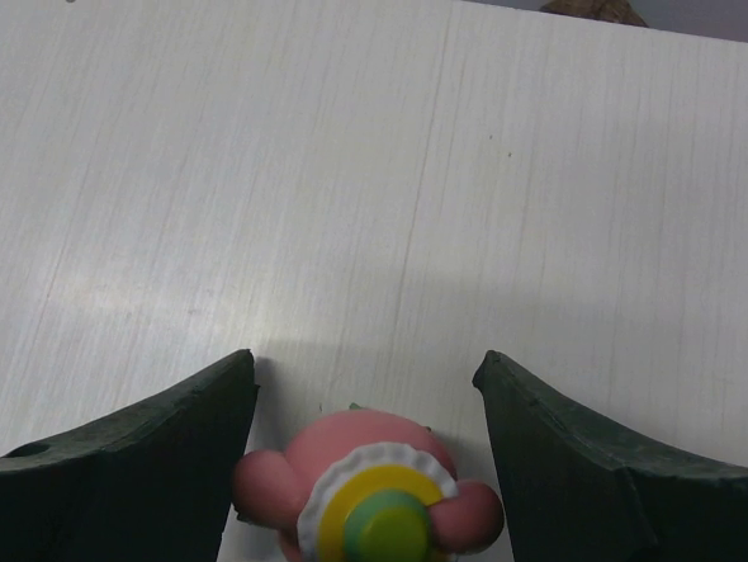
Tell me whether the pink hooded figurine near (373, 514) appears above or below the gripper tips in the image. The pink hooded figurine near (373, 514) appears below the gripper tips in the image.
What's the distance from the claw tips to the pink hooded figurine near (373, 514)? It measures 64 mm.
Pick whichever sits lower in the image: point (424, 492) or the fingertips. In the image, point (424, 492) appears lower than the fingertips.
